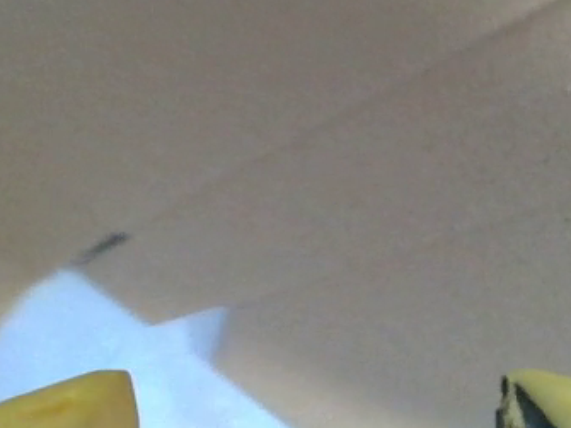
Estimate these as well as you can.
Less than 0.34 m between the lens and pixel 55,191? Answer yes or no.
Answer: Yes
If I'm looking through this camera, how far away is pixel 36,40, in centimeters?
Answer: 15.7 cm
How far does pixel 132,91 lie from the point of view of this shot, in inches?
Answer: 6.2 in
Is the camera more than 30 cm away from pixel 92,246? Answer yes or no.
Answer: No
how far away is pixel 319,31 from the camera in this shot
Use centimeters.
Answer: 12.8 cm
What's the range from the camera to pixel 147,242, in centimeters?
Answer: 20.5 cm
